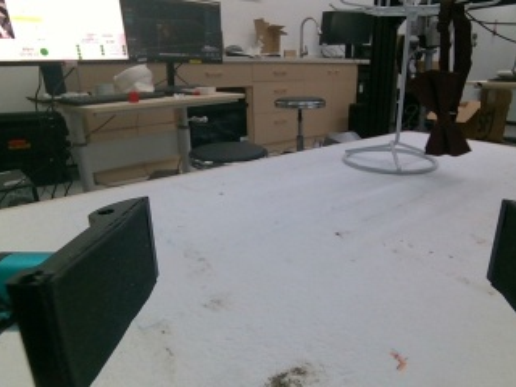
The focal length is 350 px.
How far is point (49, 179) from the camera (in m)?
2.333
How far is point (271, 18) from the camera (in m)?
3.082
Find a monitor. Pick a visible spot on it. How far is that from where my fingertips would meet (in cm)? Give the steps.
Where the fingertips would meet: at (316, 216), depth ~ 11.4 cm
Monitor: at (174, 31), depth ~ 185.9 cm
Ahead = object depth - fingertip depth = 185.9 - 11.4 = 174.5 cm
Right of the fingertips ~ -60.9 cm
Down from the fingertips ~ -87.3 cm
Straight-line distance = sqrt(ahead**2 + right**2 + down**2) = sqrt(174.5**2 + (-60.9)**2 + (-87.3)**2) = 204.4 cm
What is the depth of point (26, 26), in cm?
135.9
